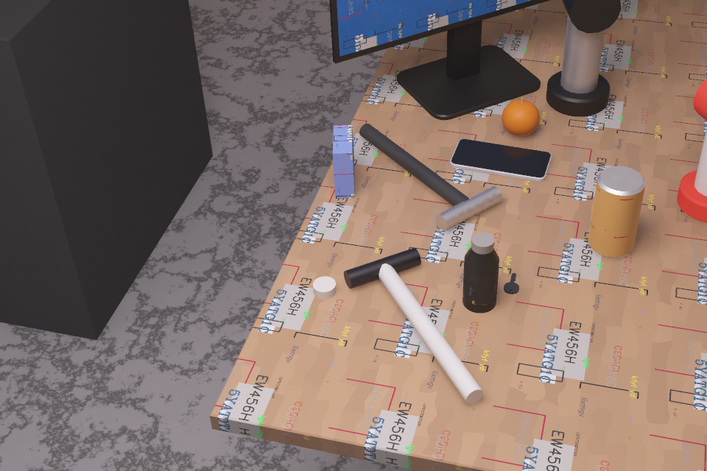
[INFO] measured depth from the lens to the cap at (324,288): 1.44 metres.
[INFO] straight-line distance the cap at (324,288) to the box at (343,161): 0.23 metres.
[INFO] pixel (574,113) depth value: 1.76 metres.
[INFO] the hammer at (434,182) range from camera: 1.60 metres.
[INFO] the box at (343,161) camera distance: 1.57 metres.
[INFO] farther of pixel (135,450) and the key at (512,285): Pixel (135,450).
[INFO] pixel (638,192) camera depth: 1.41 metres.
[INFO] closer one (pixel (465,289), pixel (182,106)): Pixel (465,289).
